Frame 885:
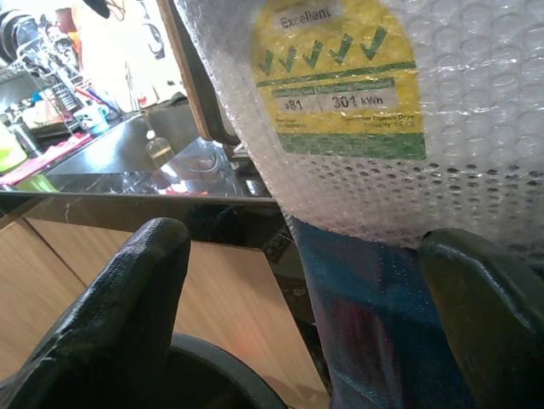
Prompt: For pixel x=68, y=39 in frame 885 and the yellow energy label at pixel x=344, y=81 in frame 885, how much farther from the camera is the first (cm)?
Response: 108.4

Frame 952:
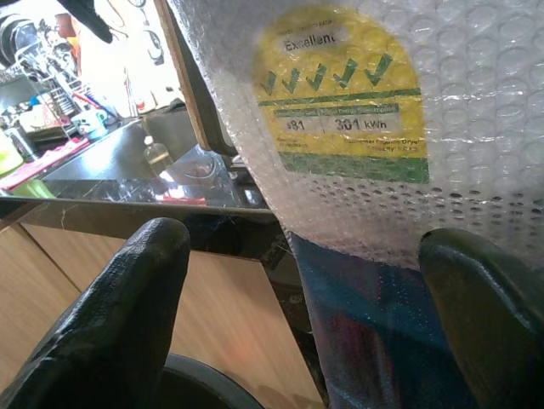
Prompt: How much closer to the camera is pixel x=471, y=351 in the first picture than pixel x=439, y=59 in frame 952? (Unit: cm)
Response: 3.2

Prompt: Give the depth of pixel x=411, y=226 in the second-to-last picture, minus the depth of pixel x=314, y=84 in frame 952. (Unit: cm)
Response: 4.5

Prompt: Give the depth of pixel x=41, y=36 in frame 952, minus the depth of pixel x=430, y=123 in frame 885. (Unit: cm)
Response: 107.1

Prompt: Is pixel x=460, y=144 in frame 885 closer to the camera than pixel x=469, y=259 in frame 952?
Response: no

